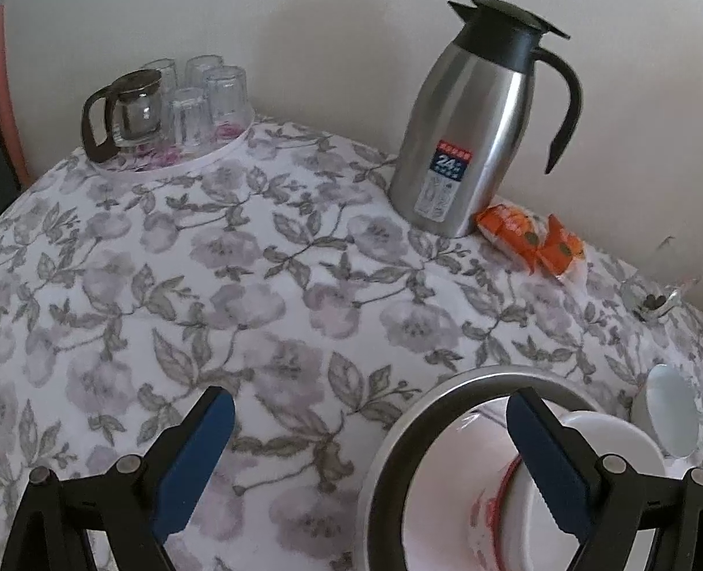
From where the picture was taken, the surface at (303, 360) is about 28.2 cm away.
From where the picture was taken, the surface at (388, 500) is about 17.2 cm away.
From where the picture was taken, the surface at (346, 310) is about 32.0 cm away.
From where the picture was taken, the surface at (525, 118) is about 30.7 cm away.
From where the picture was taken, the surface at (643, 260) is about 47.8 cm away.
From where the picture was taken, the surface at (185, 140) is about 40.3 cm away.
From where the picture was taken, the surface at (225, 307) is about 29.8 cm away.
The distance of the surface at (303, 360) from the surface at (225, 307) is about 8.5 cm.
